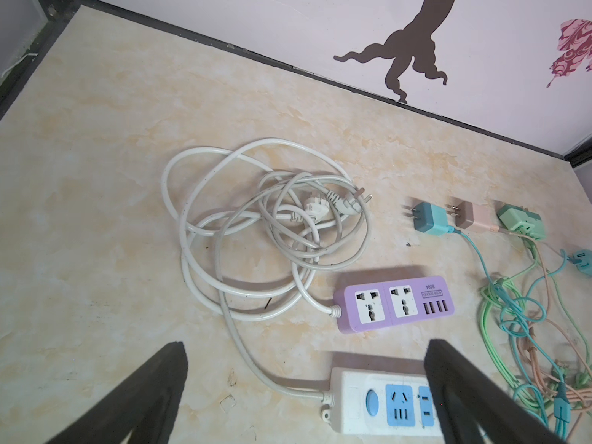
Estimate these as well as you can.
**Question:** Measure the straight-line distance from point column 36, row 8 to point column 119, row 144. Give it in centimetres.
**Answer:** 27.9 centimetres or so.

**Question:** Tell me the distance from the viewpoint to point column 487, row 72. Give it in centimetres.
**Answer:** Somewhere near 50.8 centimetres.

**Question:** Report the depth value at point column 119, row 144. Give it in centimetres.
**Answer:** Somewhere near 32.2 centimetres.

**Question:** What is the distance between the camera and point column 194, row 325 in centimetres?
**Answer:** Point column 194, row 325 sits about 27.4 centimetres away.

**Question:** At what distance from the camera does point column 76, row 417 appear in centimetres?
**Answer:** I'd say 22.7 centimetres.

